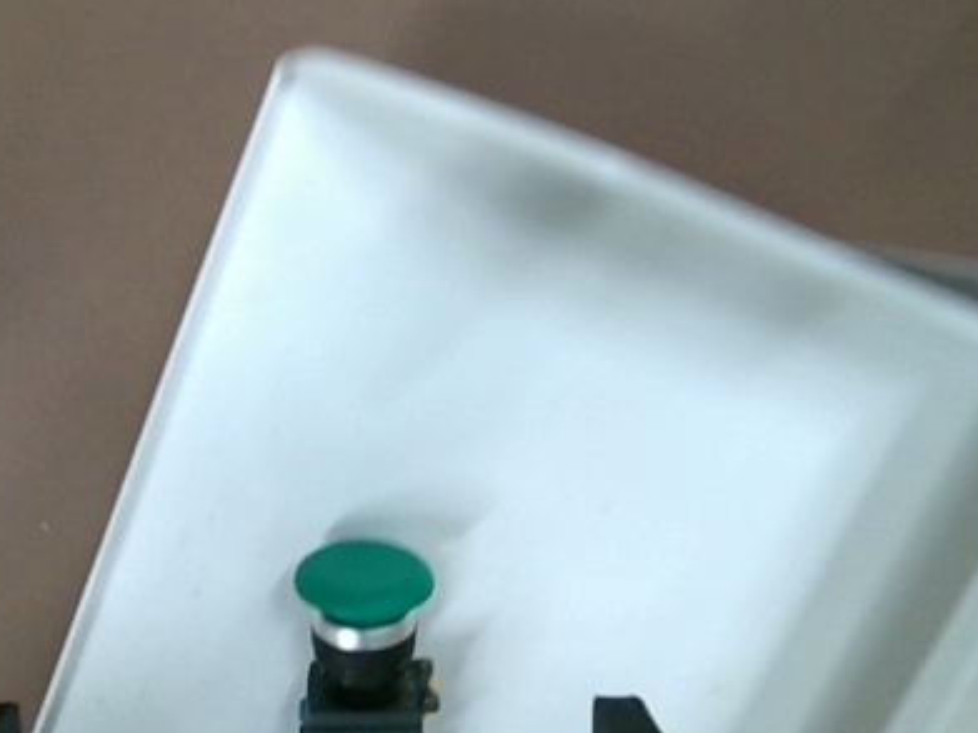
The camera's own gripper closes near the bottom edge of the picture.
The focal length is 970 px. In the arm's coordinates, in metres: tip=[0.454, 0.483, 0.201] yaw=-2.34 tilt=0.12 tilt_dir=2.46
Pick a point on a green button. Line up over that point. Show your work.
Green button: at (361, 584)
Going straight down, the gripper lands at: (324, 475)
Error right in the picture ≈ 0.010 m
Error up in the picture ≈ -0.023 m
Picture right, in the arm's axes = (cos(yaw), sin(yaw)) = (cos(-2.34), sin(-2.34)) = (-0.696, -0.718)
Picture up, in the arm's axes = (-sin(yaw), cos(yaw)) = (0.718, -0.696)
Move = error right × picture right + error up × picture up = 0.010 × (-0.696, -0.718) + (-0.023) × (0.718, -0.696) = (-0.023, 0.009) m
New position = tip + move = (0.454, 0.483) + (-0.023, 0.009) = (0.431, 0.492) m
Length of the move = √((-0.023)² + 0.009²) = 0.025 m
Lined up before moving (within 0.02 m)? 0.025 ≥ 0.02, so no
